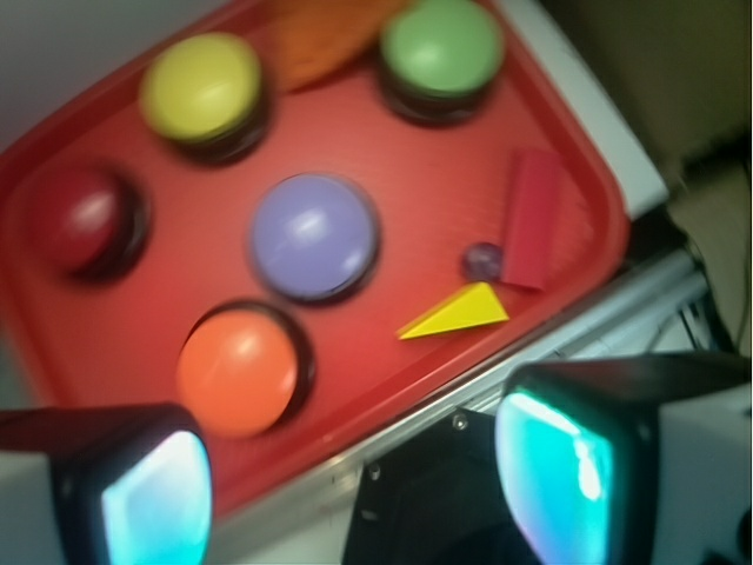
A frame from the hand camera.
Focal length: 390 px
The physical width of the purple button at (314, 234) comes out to 8 cm.
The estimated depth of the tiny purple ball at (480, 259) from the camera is 24 cm.
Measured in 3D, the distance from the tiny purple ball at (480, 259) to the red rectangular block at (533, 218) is 5 cm.
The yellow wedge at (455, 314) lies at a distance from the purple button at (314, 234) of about 10 cm.
